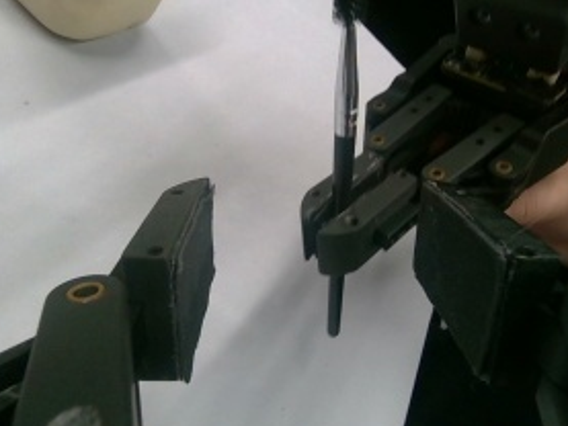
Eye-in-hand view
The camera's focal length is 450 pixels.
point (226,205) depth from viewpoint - 25.4 cm.
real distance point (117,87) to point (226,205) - 9.1 cm.
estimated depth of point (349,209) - 14.4 cm.
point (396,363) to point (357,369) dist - 3.5 cm.
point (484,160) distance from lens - 15.8 cm.
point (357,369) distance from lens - 25.2 cm.
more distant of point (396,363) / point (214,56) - Point (214,56).
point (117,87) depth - 24.8 cm.
